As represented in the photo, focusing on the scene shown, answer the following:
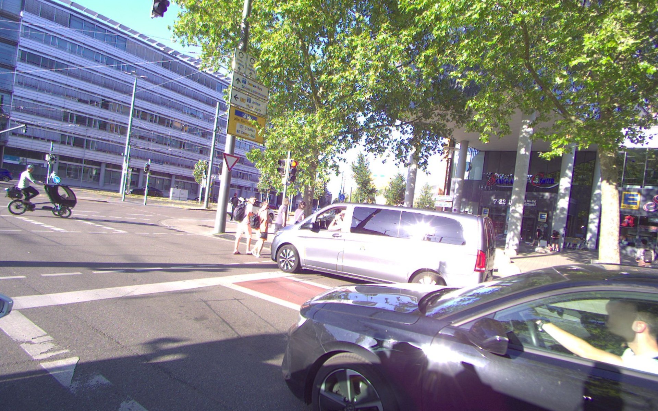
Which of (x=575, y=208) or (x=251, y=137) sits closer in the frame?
(x=251, y=137)

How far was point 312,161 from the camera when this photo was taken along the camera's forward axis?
1748cm

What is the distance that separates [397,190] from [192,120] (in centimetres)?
4409

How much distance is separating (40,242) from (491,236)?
392 inches

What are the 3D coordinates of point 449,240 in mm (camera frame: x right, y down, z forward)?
(2213, 471, 6296)

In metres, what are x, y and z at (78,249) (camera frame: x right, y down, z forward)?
(-5.74, 0.77, 7.70)

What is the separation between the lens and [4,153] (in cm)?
4713

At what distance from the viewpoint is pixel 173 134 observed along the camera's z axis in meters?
62.9

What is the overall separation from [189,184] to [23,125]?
87.9 ft

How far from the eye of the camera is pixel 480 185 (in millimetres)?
38313

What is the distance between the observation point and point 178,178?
66.0 metres

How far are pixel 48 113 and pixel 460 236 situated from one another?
61756 mm

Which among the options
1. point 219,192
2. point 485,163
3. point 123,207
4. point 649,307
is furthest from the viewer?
point 219,192

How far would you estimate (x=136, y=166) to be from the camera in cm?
5823

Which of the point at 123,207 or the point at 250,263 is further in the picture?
the point at 123,207

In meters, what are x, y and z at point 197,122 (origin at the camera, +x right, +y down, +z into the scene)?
(-26.32, -17.56, 66.80)

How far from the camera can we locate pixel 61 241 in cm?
837

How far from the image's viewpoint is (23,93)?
46.2m

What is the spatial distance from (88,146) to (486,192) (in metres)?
59.4

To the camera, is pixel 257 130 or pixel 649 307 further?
pixel 257 130

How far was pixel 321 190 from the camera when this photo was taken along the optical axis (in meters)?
50.1

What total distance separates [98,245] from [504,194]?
34.2 meters

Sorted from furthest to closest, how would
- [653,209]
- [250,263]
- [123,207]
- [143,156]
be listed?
1. [143,156]
2. [653,209]
3. [123,207]
4. [250,263]
